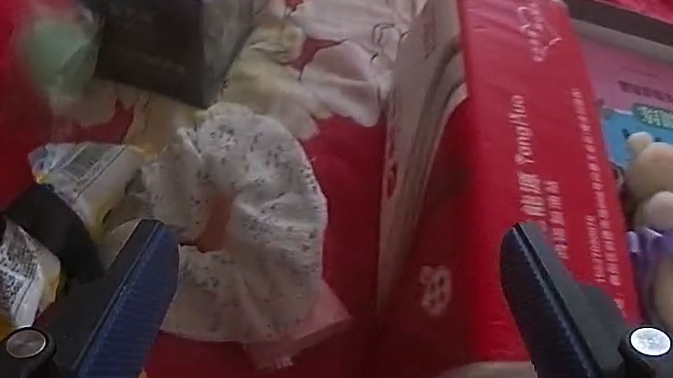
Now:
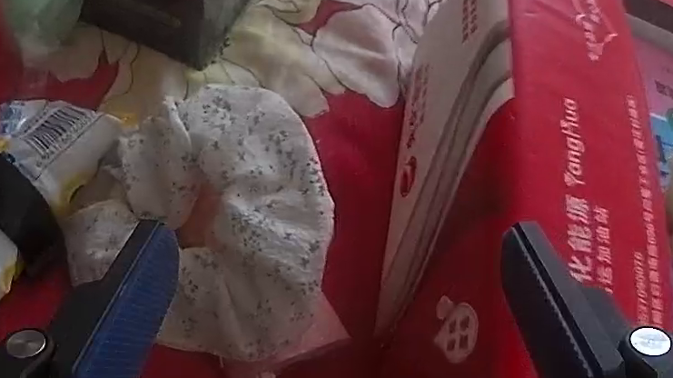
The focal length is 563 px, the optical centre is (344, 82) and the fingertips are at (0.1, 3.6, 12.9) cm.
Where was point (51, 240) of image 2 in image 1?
[88, 255]
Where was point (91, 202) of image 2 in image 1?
[121, 222]
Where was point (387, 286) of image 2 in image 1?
[382, 274]
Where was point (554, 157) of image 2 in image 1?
[506, 143]
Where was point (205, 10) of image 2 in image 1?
[205, 56]
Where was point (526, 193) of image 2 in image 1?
[483, 174]
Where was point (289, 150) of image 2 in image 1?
[285, 161]
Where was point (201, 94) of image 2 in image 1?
[207, 124]
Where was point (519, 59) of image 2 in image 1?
[470, 67]
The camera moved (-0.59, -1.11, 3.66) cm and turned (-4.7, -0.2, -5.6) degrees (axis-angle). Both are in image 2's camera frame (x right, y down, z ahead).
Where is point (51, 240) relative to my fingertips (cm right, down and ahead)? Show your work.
In image 1: (88, 255)
Lens distortion: large, but it has little effect on this depth
With the camera's turn undone = (88, 255) rotated by (4.7, 0.2, 5.6) degrees = (82, 181)
Parallax in y = 181 - 240 = -59 px
Pixels from centre = 181 - 82 = 99 px
Depth = (focal length * move down - pixels from centre * move ahead) / parallax = (563 * (-1.11) - 99 * 3.66) / (-59) = (-624.93 - 362.34) / (-59) = -987.27 / (-59) = 16.7 cm
Right of the camera ≈ -9.9 cm
Down from the camera ≈ 5.4 cm
Offset = (right, down, depth) - fingertips = (-9.9, 5.4, 16.7) - (0.1, 3.6, 12.9) = (-10.0, 1.8, 3.8) cm
Between the fingers? no
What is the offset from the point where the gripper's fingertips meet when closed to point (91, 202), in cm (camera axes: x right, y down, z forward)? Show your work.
In image 1: (121, 222)
Lens distortion: large, but it has little effect on this depth
With the camera's turn undone = (121, 222) rotated by (4.7, 0.2, 5.6) degrees = (116, 152)
Parallax in y = 152 - 202 = -50 px
Pixels from centre = 152 - 82 = 70 px
Depth = (focal length * move down - pixels from centre * move ahead) / parallax = (563 * (-1.11) - 70 * 3.66) / (-50) = (-624.93 - 256.2) / (-50) = -881.13 / (-50) = 17.6 cm
Right of the camera ≈ -8.7 cm
Down from the camera ≈ 4.1 cm
Offset = (right, down, depth) - fingertips = (-8.7, 4.1, 17.6) - (0.1, 3.6, 12.9) = (-8.8, 0.5, 4.7) cm
Between the fingers? no
